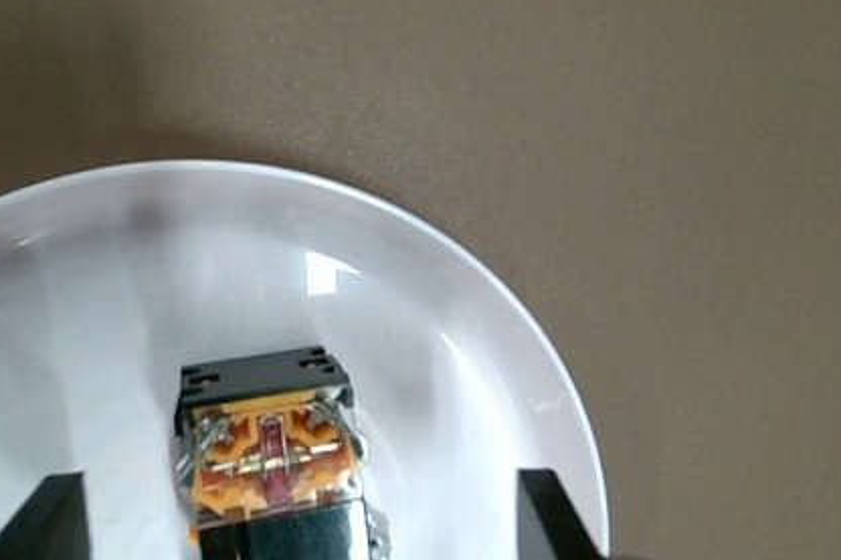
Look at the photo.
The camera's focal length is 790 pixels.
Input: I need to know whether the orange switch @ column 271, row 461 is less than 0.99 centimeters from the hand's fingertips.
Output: No.
